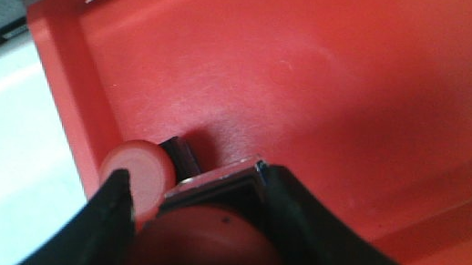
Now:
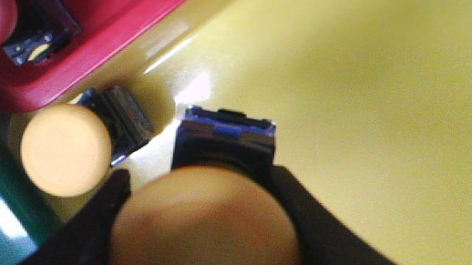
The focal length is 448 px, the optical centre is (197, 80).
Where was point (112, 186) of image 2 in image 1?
on the gripper
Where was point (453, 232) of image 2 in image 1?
out of view
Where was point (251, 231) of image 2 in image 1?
moved
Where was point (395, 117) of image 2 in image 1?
out of view
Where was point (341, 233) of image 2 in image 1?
on the gripper
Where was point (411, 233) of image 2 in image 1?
out of view
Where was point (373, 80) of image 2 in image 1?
out of view
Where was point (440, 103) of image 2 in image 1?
out of view
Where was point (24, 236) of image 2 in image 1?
out of view
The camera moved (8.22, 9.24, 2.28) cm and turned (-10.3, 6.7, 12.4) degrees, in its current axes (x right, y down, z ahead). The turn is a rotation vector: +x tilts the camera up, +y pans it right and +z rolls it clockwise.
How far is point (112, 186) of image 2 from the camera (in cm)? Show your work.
Match in image 1: it moves with the camera, so can't triangulate
Depth by eye ≈ 10.1 cm
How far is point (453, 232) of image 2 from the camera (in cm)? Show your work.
Match in image 1: out of view, so can't triangulate
Depth by eye ≈ 24.3 cm
